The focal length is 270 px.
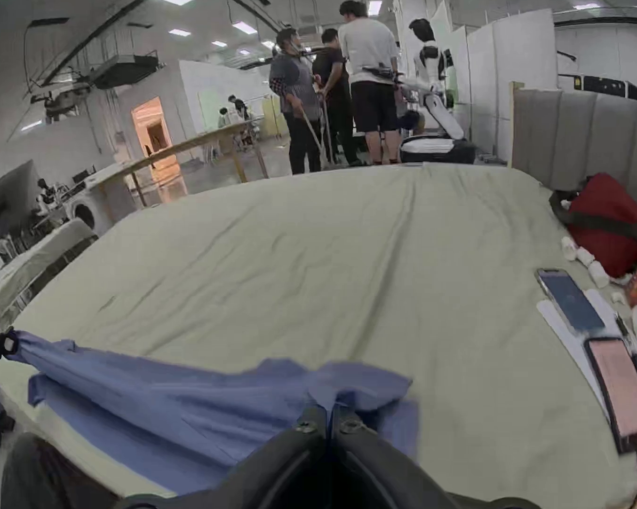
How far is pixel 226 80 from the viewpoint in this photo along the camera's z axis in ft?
20.547

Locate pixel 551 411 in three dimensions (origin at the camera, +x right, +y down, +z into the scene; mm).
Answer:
(237, 149, 166)

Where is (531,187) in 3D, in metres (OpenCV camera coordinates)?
(0.668, -0.245, 0.664)

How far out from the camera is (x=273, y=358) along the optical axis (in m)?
0.285

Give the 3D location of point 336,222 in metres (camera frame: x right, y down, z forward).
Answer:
(0.039, -0.073, 0.604)

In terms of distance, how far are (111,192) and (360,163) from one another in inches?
106.29

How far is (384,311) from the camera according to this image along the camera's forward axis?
33.8 centimetres

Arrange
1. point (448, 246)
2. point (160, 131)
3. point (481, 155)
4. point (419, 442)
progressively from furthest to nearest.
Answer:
1. point (160, 131)
2. point (481, 155)
3. point (448, 246)
4. point (419, 442)

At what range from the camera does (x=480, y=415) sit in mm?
191

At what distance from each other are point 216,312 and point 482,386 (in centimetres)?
37.9

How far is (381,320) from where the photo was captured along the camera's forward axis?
32.5 cm

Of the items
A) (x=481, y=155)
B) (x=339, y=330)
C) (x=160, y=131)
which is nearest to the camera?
(x=339, y=330)

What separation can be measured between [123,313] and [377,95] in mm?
2407

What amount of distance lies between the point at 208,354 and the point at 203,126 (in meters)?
7.619

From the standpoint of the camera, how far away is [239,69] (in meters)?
6.157

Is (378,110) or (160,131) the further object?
(160,131)

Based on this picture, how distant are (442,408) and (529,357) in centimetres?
13.1

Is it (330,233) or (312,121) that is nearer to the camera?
(330,233)

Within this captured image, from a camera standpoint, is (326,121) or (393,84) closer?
(393,84)

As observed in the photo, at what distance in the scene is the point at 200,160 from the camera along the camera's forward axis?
654.0cm

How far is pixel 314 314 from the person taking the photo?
14.04 inches

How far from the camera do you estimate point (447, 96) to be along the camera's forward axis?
2020 millimetres

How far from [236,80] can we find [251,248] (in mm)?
7838
